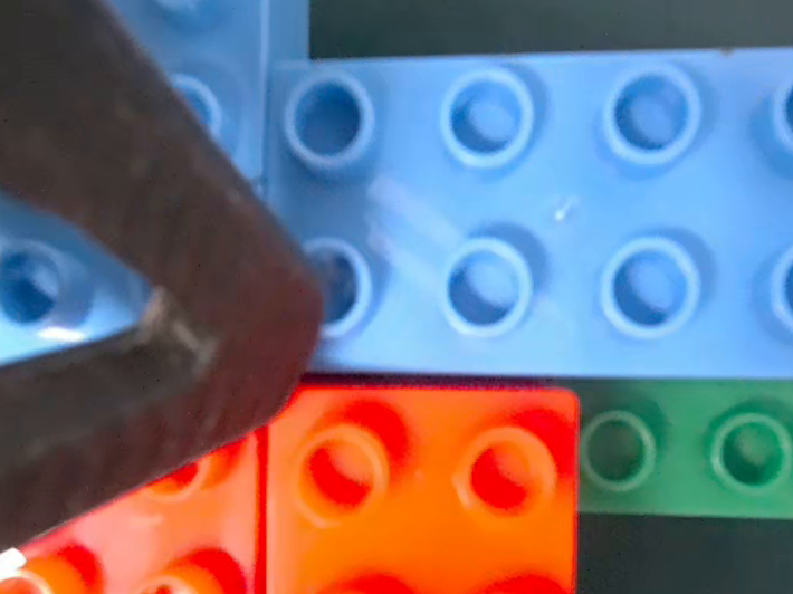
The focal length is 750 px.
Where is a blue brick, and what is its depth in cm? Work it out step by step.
Pixel: (591, 212)
Edge pixels: (574, 54), (574, 376)
Size in the image = 376 - 54 = 322 px
True size ≈ 3.1 cm
Depth = focal length * true size / size in the image = 750 * 3.1 / 322 = 7.2 cm
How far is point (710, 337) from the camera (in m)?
0.076
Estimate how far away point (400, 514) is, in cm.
7.8
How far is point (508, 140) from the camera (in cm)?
8.0
